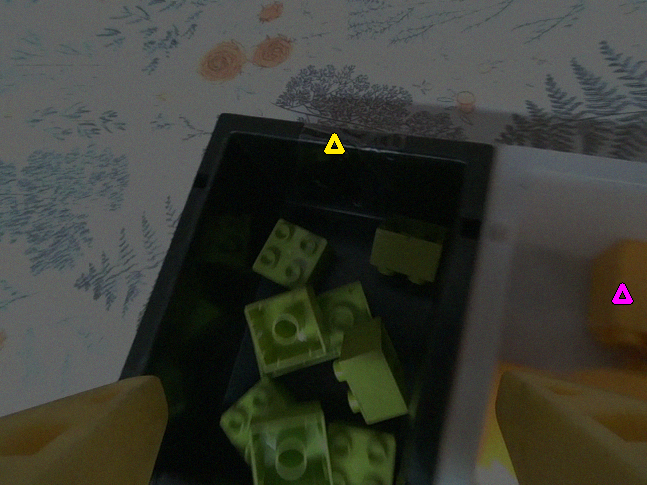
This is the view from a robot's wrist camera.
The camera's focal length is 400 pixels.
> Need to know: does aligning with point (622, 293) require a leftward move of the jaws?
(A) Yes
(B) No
B
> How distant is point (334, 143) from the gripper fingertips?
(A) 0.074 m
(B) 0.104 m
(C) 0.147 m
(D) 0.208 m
B
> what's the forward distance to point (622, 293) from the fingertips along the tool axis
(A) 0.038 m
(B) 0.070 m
B
